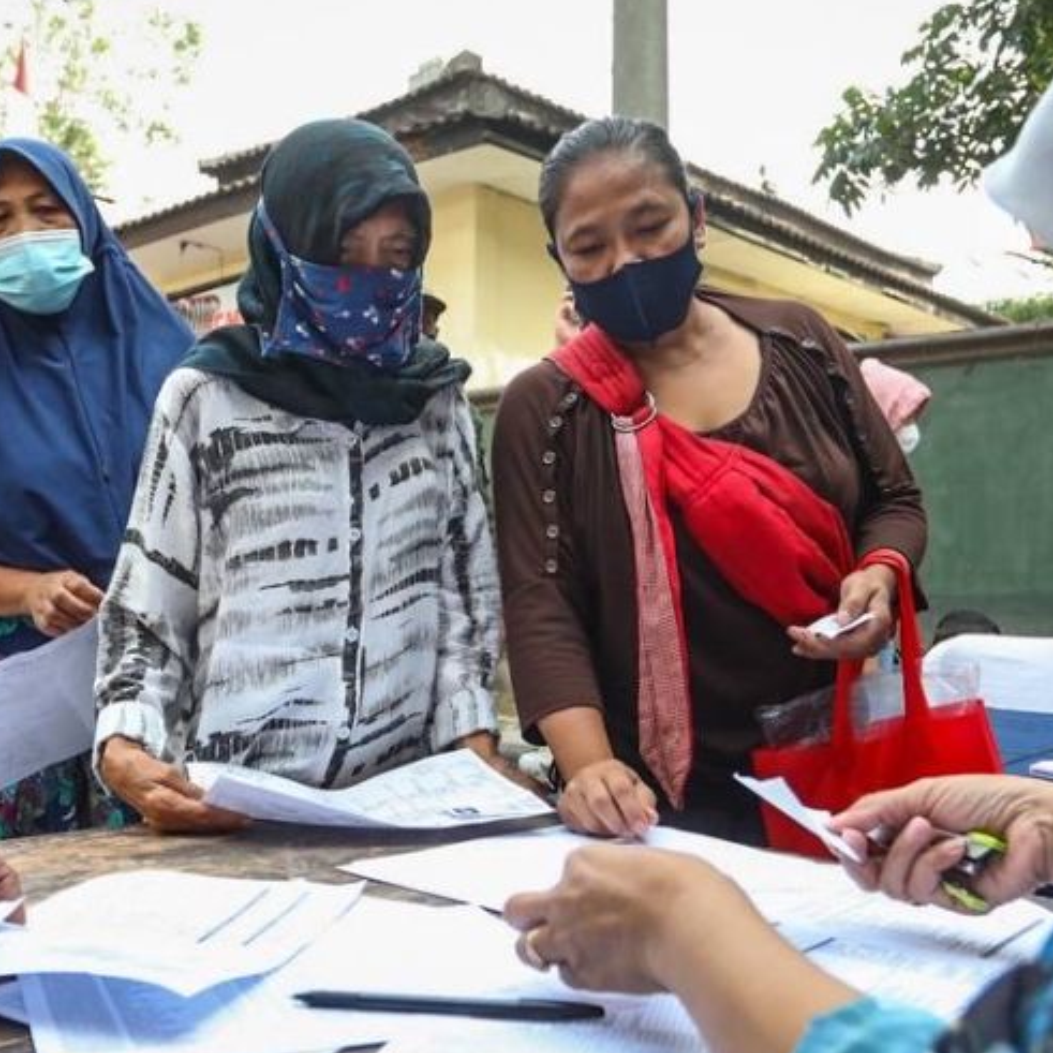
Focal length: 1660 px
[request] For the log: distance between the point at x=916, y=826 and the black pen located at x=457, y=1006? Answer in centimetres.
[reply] ~24.6 cm
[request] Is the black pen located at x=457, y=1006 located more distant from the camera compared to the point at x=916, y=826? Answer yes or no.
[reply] no
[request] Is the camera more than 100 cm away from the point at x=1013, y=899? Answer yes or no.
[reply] no
